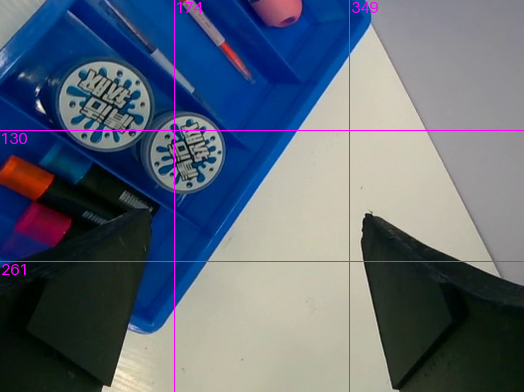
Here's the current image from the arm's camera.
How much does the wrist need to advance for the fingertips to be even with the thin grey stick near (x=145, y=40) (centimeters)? Around 21.6 centimetres forward.
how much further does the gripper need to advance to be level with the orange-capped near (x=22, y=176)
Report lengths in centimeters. 9.8 centimetres or so.
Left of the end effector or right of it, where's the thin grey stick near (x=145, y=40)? Left, judging by the image.
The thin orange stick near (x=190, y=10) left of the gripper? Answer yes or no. Yes.
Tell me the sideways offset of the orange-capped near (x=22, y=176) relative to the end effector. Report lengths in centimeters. It's 17.8 centimetres to the left.
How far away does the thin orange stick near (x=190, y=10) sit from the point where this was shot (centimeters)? About 34.3 centimetres.
